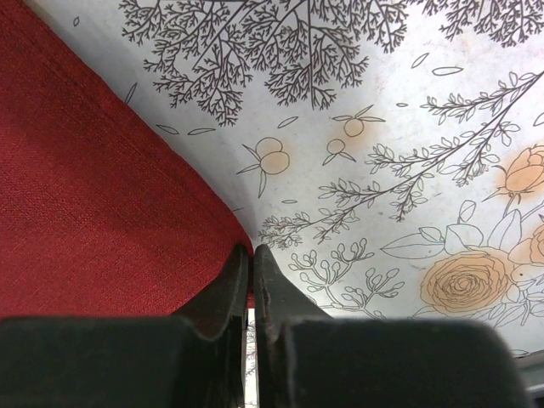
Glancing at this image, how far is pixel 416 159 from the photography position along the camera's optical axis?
0.135 m

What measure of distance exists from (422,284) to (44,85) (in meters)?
0.170

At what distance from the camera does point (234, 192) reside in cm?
14.3

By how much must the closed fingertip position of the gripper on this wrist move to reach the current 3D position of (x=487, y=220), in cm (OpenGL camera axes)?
(9.3, 1.3, 0.0)

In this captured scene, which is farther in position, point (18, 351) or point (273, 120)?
point (273, 120)

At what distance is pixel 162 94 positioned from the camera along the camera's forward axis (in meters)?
0.124

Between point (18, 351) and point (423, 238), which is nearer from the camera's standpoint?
point (18, 351)

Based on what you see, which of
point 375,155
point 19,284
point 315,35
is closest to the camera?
point 315,35

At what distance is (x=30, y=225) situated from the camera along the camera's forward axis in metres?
0.147

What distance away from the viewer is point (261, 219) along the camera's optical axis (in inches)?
5.90

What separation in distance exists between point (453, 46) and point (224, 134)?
7.8 centimetres

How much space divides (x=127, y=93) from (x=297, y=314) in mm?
94

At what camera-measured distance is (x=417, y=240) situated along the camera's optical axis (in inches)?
6.08

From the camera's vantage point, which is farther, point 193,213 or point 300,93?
point 193,213

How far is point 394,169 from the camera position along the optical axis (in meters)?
0.138

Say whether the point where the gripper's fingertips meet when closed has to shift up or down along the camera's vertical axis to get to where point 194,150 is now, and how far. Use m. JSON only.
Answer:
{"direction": "up", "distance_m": 0.040}

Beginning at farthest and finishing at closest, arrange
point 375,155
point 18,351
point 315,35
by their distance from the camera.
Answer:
point 375,155
point 315,35
point 18,351

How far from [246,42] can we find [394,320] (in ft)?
0.339

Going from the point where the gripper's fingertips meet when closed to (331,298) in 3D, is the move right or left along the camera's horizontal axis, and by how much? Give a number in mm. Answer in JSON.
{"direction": "right", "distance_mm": 36}

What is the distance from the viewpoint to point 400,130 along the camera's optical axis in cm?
13.0

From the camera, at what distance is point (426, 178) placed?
0.139 meters

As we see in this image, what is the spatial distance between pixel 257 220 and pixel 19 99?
9.6 centimetres

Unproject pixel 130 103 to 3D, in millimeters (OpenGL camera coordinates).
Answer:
(-49, 35, -125)

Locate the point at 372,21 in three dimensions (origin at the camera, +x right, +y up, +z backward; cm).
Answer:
(3.0, 5.5, -11.2)

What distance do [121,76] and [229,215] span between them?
64 millimetres

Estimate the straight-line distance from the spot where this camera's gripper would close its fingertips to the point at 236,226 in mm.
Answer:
13

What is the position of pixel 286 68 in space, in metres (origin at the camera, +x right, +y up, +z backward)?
(0.004, 0.044, -0.119)
